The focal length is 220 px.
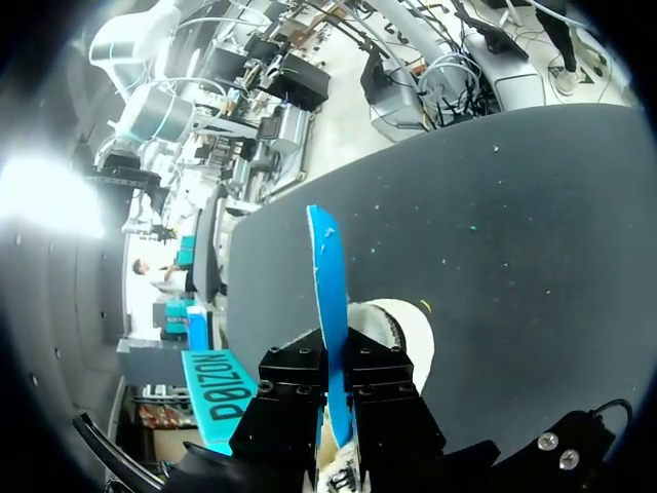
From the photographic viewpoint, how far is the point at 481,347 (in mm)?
117

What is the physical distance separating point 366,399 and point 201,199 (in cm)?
434.1

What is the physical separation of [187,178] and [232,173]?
1230 millimetres

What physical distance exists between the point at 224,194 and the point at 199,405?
3.908 ft

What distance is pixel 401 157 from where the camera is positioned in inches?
7.47

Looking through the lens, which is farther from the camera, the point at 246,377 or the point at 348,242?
the point at 246,377

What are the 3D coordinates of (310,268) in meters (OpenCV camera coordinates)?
(-0.031, 0.021, 0.281)

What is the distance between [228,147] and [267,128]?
2.228m

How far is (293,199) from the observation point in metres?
0.344

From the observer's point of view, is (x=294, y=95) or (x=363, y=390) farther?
(x=294, y=95)

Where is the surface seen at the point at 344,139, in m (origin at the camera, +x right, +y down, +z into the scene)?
(0.071, -0.815, 1.417)

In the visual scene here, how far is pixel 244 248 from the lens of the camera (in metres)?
0.508

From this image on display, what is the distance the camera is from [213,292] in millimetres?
1094

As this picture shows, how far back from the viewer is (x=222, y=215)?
3.744 feet

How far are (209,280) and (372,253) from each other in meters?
1.160

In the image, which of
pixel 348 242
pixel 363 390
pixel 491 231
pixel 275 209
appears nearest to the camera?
pixel 363 390

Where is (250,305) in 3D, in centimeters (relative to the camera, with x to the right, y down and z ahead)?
(-18.0, 11.5, 43.5)

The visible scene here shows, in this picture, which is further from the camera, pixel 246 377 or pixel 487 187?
pixel 246 377

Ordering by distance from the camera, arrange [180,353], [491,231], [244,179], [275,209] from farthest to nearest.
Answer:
[244,179]
[180,353]
[275,209]
[491,231]

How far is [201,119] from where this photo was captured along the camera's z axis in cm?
143.0

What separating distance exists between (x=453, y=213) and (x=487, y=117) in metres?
0.095

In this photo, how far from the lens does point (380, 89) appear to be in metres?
0.761

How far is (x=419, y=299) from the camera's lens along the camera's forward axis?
164 mm
